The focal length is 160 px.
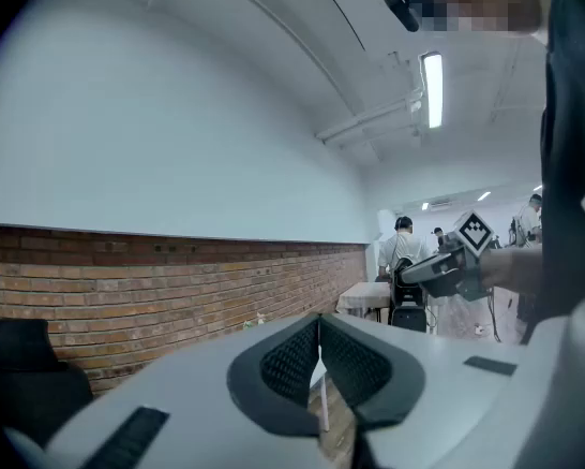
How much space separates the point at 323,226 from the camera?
170.3 cm

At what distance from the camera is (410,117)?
4.938 ft

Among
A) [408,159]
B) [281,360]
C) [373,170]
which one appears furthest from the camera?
[373,170]

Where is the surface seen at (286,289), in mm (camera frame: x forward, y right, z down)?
(1373, -57, 477)

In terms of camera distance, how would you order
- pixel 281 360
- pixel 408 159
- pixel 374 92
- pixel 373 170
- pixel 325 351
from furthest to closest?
1. pixel 373 170
2. pixel 408 159
3. pixel 374 92
4. pixel 325 351
5. pixel 281 360

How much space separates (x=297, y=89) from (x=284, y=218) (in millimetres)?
1641

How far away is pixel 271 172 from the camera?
1242 mm

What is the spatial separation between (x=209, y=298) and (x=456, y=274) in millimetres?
1099

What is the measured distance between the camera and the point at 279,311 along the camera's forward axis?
126.4 cm

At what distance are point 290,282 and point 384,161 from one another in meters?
3.24

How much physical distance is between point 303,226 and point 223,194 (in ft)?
2.48

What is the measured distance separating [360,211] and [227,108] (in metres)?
2.58

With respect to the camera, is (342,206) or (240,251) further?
(342,206)

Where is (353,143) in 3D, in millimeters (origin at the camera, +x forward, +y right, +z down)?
(2426, 1006, -1580)

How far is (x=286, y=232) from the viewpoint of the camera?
1276 millimetres

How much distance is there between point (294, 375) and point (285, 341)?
2.5 centimetres

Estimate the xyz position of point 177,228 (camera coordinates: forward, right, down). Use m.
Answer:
(0.707, -0.555, -0.031)

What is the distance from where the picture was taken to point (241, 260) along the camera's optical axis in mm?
1103

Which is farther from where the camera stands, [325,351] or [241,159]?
[241,159]

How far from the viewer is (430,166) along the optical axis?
7.723ft

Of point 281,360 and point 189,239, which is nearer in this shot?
point 281,360

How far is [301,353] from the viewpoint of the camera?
0.08 meters

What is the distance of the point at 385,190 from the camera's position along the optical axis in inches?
116.70
